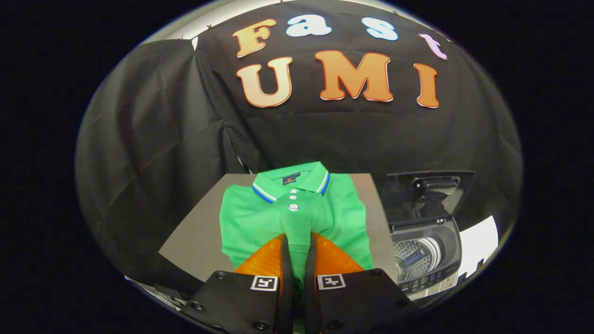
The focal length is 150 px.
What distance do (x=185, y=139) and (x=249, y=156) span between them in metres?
0.45

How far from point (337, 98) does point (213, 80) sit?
699 mm

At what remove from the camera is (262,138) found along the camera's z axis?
87.3 cm

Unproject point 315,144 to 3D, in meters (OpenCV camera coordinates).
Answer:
(0.101, -0.145, 0.828)

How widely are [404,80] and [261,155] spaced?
104.4 cm

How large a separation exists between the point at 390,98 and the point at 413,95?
0.17 m

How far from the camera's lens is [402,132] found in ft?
2.23

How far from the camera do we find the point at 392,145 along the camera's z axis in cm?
73.3

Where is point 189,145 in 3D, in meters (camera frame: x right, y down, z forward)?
(-0.553, -0.133, 0.629)

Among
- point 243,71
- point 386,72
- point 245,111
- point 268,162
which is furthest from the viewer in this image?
point 268,162

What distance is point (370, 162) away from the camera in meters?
0.81

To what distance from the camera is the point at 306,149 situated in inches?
33.67

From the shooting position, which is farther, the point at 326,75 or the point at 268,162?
the point at 268,162

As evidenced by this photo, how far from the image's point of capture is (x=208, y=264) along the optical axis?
6.64 inches

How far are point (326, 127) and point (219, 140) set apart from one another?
611mm

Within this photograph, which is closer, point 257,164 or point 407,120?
point 407,120

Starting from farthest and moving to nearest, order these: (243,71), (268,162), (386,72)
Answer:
(268,162), (243,71), (386,72)

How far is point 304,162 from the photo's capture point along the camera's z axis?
0.91m

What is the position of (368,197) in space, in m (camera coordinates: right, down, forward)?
(0.154, 0.074, 0.298)

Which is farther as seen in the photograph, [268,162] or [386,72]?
[268,162]

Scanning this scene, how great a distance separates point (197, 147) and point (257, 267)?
0.81 metres

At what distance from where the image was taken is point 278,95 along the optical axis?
0.71 meters

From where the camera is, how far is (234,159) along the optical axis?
0.91 meters
